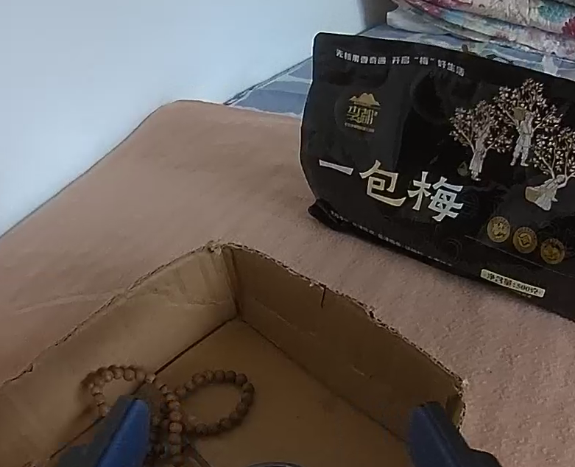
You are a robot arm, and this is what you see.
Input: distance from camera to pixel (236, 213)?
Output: 39.3 centimetres.
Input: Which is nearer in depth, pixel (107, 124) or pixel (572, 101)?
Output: Pixel (572, 101).
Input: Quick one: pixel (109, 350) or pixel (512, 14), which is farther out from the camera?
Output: Pixel (512, 14).
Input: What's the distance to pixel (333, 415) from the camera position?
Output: 22.6 centimetres.
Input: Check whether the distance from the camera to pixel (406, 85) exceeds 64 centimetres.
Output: No.
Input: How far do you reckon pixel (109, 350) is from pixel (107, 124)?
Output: 37.5 centimetres.
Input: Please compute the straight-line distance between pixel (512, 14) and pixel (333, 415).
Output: 94.2 centimetres.
